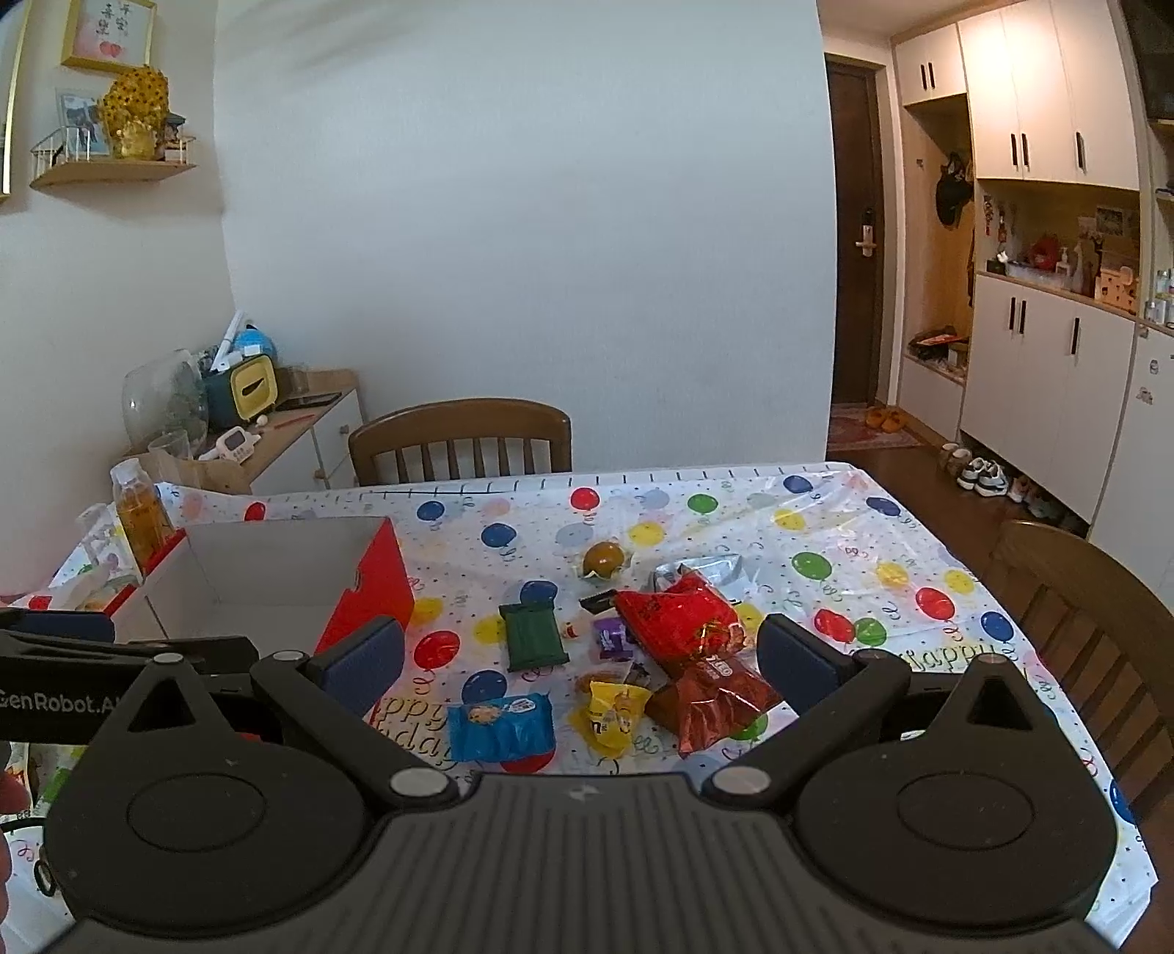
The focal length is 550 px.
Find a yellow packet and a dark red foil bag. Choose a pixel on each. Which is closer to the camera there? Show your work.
Yellow packet: pixel (609, 720), depth ≈ 37.1 cm
Dark red foil bag: pixel (682, 624), depth ≈ 42.2 cm
Comparison: 37.1 < 42.2
Closer to the camera: yellow packet
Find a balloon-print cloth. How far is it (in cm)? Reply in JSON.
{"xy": [833, 555], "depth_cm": 56.7}
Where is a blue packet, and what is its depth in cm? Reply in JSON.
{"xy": [515, 726], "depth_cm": 36.7}
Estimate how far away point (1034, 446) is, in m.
1.713
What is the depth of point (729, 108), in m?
1.063
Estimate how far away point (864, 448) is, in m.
2.533
